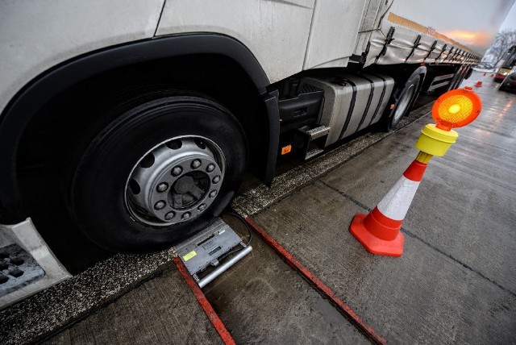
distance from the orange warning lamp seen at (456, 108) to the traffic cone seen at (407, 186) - 0.38 metres
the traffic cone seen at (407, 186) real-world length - 0.94 metres
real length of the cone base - 0.30 metres
